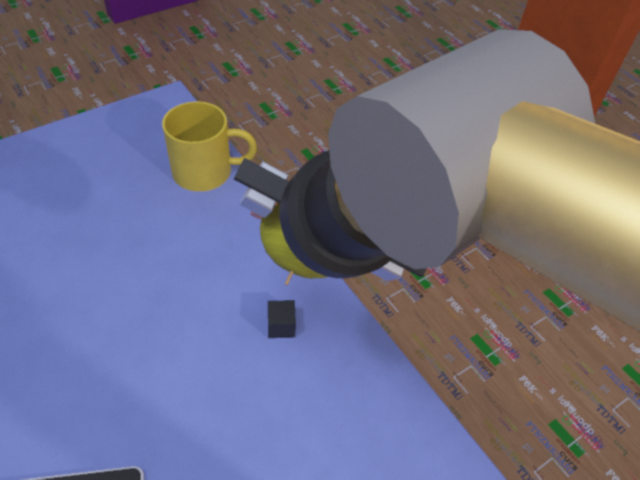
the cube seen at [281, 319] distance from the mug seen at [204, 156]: 24.0 cm
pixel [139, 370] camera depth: 63.8 cm
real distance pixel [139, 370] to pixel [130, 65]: 170.5 cm
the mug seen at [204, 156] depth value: 75.6 cm
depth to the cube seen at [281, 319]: 65.1 cm
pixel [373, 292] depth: 155.9 cm
